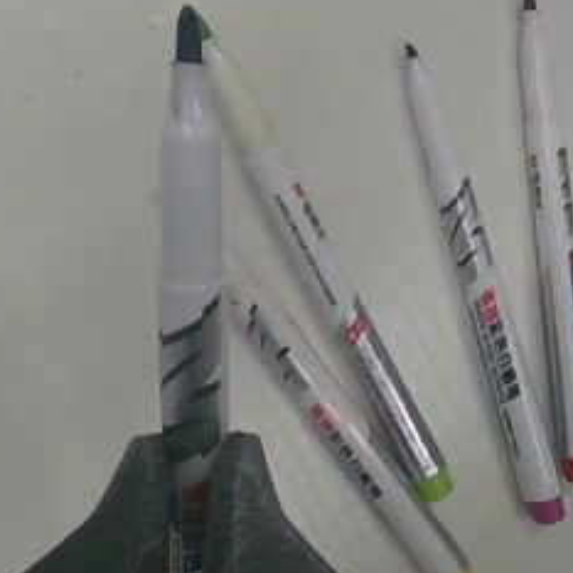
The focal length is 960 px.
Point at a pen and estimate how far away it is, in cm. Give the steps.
Pixel: (495, 328)
Edge pixels: (406, 48), (552, 522)
Size in the image = √((552 − 406)² + (522 − 48)²) = 496 px
Real size ≈ 13.1 cm
Depth = focal length × real size / size in the image = 960 × 13.1 / 496 = 25.4 cm
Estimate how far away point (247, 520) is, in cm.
10.5
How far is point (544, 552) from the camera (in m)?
0.26
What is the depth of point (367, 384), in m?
0.24
